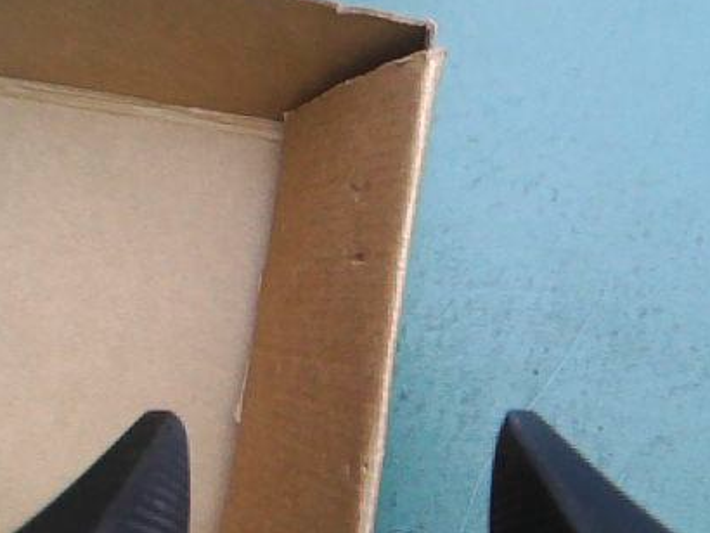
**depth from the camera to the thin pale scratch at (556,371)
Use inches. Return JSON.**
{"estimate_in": 13.1}

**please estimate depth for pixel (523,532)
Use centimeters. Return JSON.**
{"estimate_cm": 10.6}

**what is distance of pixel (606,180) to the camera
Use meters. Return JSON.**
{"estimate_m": 0.342}

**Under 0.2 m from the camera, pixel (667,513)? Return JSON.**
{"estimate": false}

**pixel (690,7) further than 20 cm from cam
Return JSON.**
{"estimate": true}

